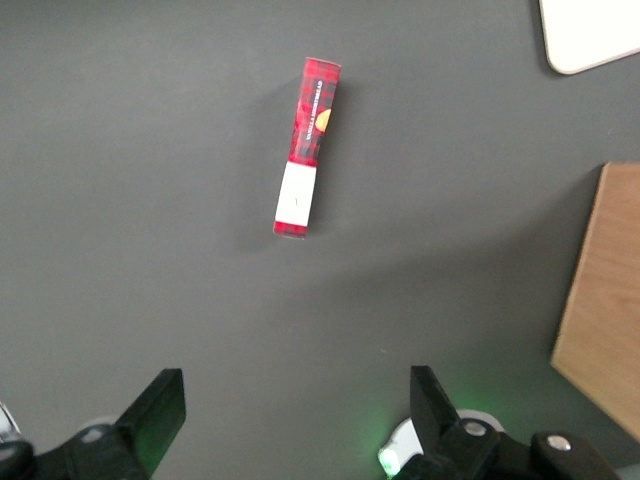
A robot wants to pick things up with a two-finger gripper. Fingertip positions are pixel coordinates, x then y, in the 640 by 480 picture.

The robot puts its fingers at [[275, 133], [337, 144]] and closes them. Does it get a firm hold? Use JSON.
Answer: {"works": true}

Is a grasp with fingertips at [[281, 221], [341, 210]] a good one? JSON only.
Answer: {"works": false, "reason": "finger_hits_object"}

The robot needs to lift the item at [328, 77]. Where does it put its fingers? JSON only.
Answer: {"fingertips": [[282, 147], [325, 157]]}

